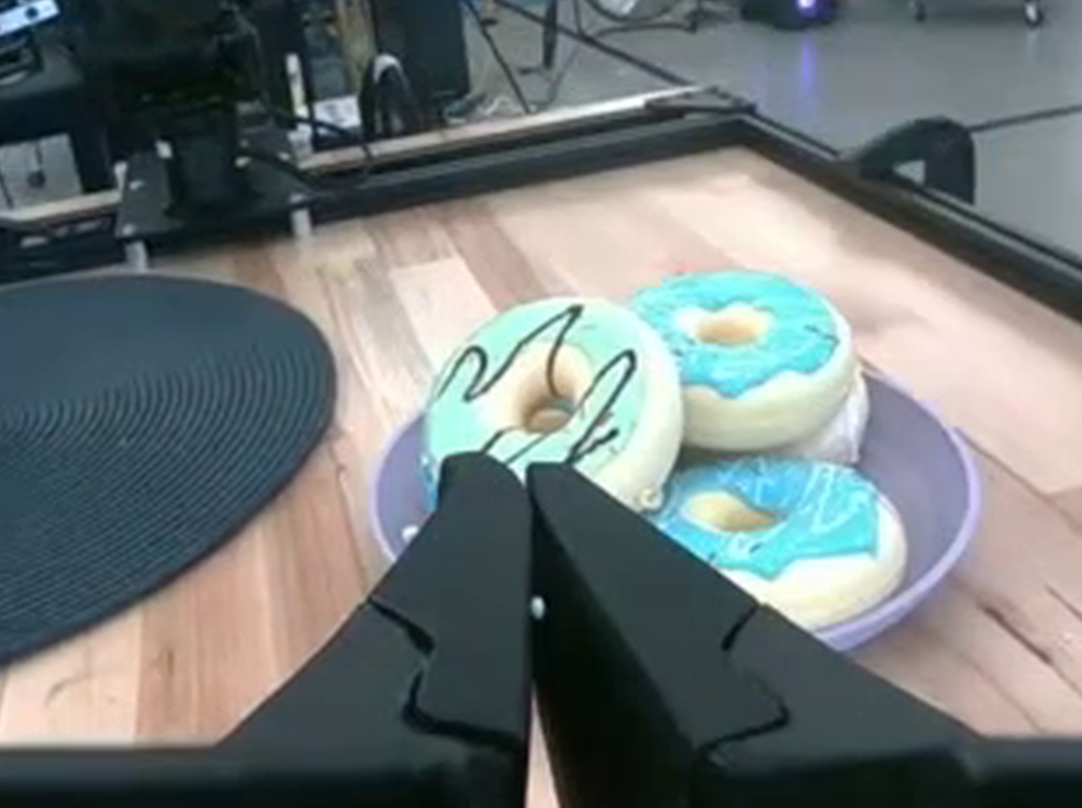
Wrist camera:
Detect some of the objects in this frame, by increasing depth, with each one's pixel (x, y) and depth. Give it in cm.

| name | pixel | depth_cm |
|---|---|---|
| frosted donut | [817, 543] | 30.6 |
| frosted donut | [579, 383] | 34.8 |
| frosted donut | [765, 362] | 36.0 |
| purple bowl | [912, 456] | 38.2 |

